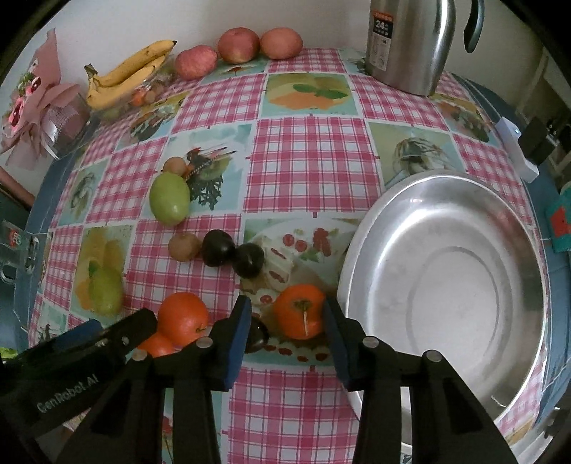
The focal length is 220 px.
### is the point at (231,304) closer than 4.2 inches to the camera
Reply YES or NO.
NO.

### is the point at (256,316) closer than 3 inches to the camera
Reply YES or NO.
NO.

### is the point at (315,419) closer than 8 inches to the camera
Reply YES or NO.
YES.

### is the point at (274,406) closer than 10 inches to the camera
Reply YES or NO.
YES.

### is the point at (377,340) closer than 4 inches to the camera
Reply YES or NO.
YES.

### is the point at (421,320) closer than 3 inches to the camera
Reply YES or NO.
NO.

